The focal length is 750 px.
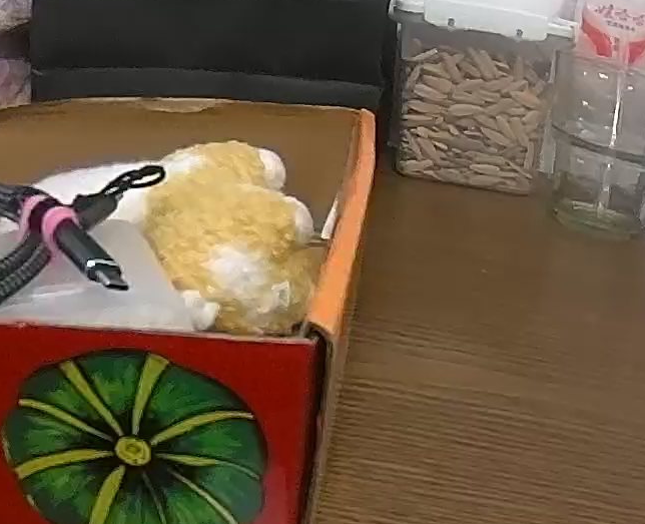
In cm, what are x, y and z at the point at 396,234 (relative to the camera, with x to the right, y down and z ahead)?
(3.9, -1.5, 39.9)

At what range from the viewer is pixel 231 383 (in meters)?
0.139

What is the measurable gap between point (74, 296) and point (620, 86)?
15.49 inches

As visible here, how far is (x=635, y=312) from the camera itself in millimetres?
344

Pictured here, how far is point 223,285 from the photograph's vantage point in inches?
9.68

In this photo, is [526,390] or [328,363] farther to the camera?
[526,390]

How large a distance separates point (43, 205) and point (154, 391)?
0.347 feet

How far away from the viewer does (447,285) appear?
34.6 centimetres

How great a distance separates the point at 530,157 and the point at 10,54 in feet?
1.305

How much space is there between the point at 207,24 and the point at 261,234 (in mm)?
289

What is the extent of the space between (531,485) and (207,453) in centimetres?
11.3

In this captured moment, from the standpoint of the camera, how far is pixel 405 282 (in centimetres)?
34.3

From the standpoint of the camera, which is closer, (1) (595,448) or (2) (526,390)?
(1) (595,448)

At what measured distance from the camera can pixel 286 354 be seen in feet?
0.447

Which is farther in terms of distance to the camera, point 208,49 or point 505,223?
point 208,49

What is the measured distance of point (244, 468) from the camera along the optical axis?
14.7cm

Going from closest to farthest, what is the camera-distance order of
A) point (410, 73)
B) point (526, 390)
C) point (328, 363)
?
point (328, 363)
point (526, 390)
point (410, 73)

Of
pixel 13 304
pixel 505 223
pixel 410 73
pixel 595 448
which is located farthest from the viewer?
pixel 410 73

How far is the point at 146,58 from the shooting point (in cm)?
50.5

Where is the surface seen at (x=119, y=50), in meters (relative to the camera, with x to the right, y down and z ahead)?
(-0.138, -0.157, 0.506)

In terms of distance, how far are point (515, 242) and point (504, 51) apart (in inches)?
5.39

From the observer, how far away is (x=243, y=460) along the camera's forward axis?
0.481 ft

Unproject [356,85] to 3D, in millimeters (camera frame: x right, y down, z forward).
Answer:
(23, -117, 484)
